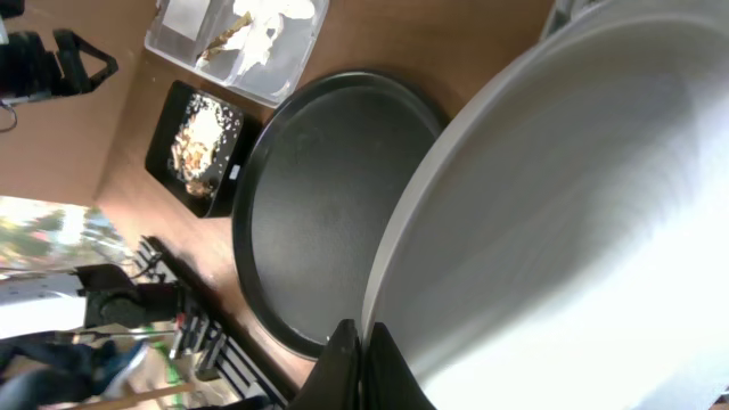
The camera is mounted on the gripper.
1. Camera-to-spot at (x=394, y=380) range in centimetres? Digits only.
6.3
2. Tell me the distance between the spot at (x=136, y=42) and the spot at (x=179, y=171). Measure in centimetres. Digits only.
44.2
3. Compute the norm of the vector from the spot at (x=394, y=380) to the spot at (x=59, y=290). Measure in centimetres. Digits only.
56.7
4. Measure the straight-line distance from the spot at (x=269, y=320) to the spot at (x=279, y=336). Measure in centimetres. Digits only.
3.0
